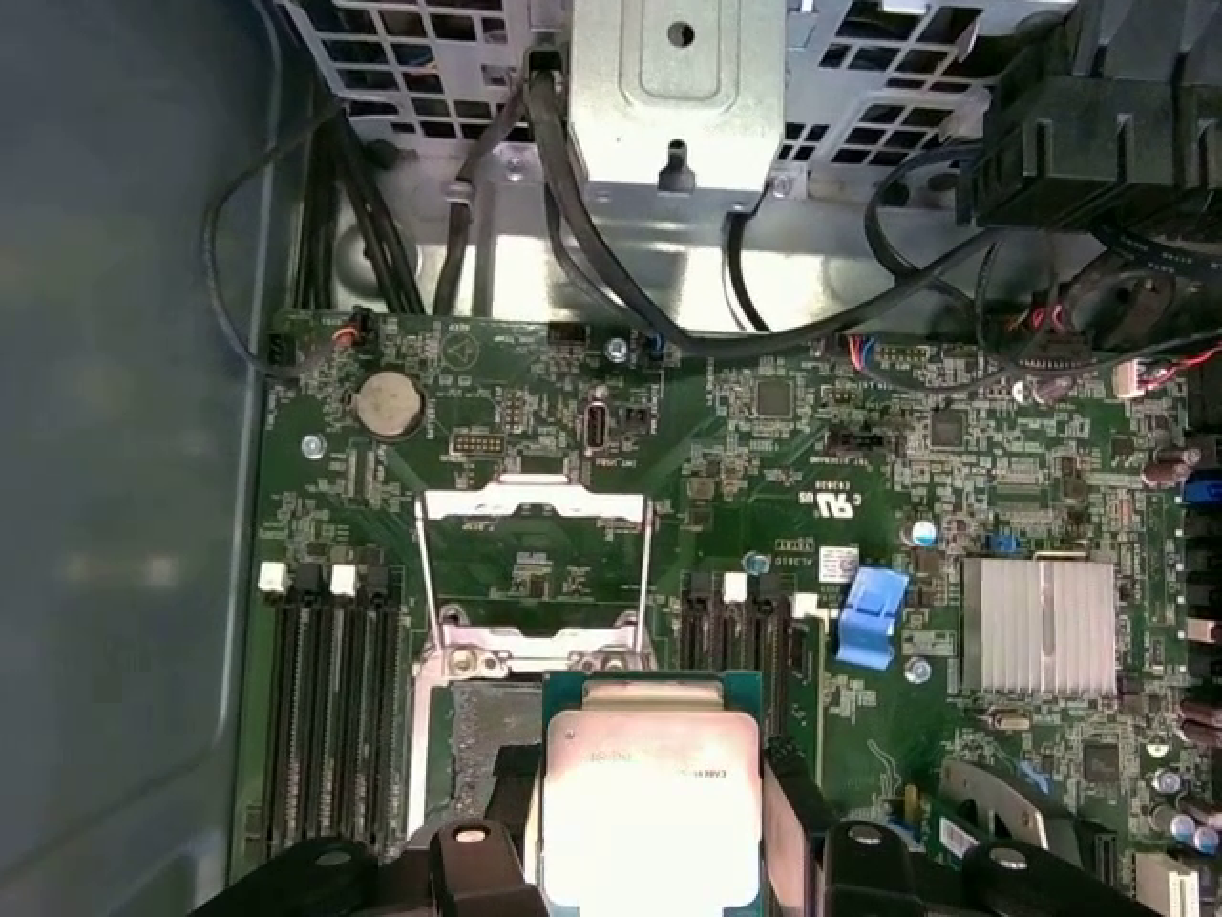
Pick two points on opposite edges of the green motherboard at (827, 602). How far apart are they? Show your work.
Real span ≈ 29.7 cm
Endpoints: (250, 596), (1176, 607)
Span in pixels = √((1176 - 250)² + (607 - 596)²) = 926 px
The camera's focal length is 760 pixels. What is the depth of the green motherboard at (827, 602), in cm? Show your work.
Distance from the camera = focal length · real span / span in pixels = 760 · 29.7 / 926 = 24.4 cm
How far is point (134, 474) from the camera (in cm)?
17.4
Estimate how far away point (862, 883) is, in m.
0.094
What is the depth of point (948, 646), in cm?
24.2
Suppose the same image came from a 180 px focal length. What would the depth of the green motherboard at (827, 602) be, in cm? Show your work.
Distance from the camera = focal length · real span / span in pixels = 180 · 29.7 / 926 = 5.8 cm
